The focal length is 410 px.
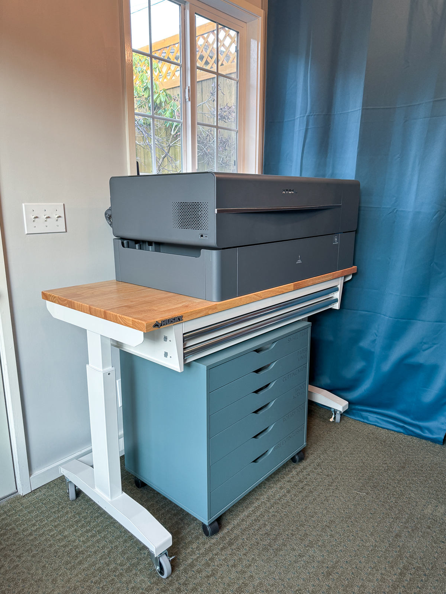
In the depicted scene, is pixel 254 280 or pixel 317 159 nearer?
pixel 254 280

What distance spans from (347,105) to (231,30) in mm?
768

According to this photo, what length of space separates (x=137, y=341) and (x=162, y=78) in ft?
4.45

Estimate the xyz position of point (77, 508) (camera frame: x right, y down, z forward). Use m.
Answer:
(-0.53, 0.77, 1.48)

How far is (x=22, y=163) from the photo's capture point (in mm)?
1329

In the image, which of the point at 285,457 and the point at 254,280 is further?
the point at 285,457

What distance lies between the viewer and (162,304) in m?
1.12

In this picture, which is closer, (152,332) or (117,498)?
(152,332)

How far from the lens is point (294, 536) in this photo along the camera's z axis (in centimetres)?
136

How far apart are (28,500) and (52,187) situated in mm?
1144

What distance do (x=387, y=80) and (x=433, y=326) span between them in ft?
3.60

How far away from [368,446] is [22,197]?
1755 millimetres

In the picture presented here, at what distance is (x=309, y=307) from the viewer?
5.40 ft

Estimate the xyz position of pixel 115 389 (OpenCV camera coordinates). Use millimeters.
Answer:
(-329, 283, 1248)

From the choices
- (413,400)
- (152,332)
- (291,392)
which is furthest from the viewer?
(413,400)

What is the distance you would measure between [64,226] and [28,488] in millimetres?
993

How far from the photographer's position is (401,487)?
5.28 ft

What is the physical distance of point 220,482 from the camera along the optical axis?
4.42 feet

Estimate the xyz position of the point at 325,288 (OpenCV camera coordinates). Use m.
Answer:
(0.43, -0.04, 1.71)

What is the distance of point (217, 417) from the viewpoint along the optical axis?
1291 millimetres

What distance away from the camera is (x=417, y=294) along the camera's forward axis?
6.05 ft

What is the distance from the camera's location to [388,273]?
1.91 metres

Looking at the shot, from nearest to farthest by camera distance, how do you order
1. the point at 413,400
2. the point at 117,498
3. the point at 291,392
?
1. the point at 117,498
2. the point at 291,392
3. the point at 413,400
